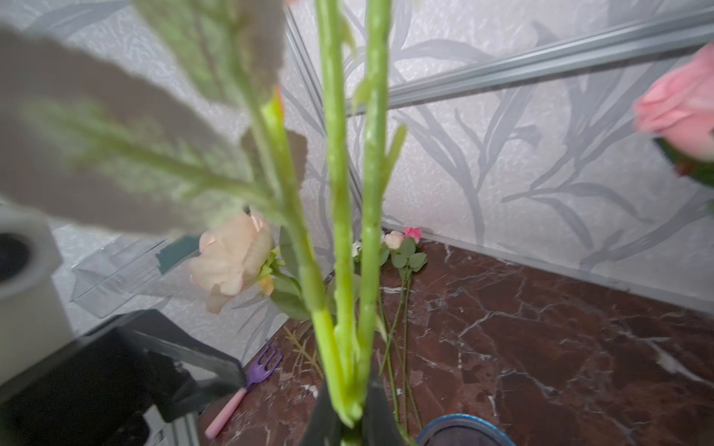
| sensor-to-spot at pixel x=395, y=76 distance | 540 millimeters |
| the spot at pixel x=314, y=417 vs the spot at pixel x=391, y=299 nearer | The spot at pixel x=314, y=417 |
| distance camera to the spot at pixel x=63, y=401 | 122 millimeters |
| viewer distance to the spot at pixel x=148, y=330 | 145 millimeters |
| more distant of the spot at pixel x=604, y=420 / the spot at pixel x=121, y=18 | The spot at pixel x=121, y=18 |
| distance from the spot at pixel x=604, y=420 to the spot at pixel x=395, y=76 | 636 millimeters |
